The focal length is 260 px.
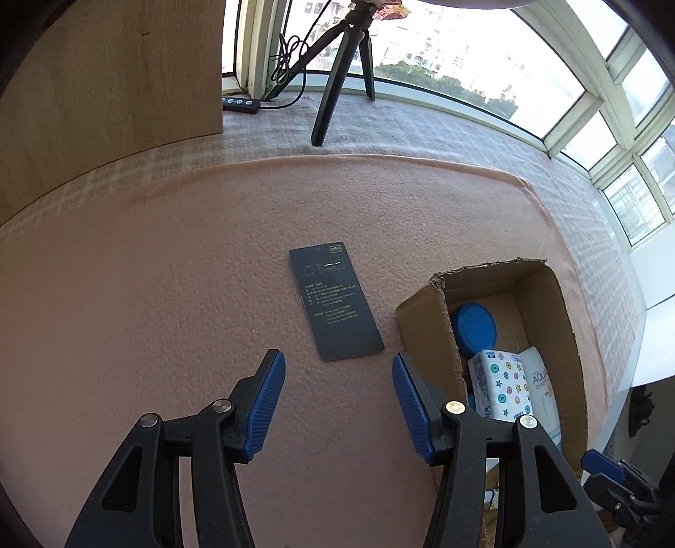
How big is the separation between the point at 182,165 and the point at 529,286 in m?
0.401

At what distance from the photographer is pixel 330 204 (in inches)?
9.69

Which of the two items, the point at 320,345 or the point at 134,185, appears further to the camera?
the point at 134,185

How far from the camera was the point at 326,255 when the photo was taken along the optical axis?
21.9cm

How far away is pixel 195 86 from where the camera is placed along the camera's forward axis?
200mm

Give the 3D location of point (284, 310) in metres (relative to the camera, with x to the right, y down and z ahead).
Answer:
(-0.040, 0.028, 0.192)

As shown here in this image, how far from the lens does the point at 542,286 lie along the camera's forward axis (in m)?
0.213

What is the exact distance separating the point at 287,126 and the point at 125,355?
0.310 meters

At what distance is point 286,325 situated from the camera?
187 millimetres

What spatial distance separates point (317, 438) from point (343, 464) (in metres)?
0.029

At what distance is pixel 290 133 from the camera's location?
0.287 meters

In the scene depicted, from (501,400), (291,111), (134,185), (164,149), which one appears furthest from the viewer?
(291,111)

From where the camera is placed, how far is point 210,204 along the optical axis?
0.216 meters

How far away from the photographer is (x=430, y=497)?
0.146 meters

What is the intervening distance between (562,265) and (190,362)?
20.71 inches

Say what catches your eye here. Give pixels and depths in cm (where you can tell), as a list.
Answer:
- black card (336, 302): 20.4 cm
- tripod (338, 71): 23.2 cm
- tissue pack (502, 388): 15.4 cm
- box (422, 312): 16.8 cm
- wooden panel (105, 84)

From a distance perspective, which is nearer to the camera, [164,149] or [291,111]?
[164,149]

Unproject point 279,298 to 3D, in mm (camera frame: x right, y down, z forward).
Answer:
(-44, 18, 195)
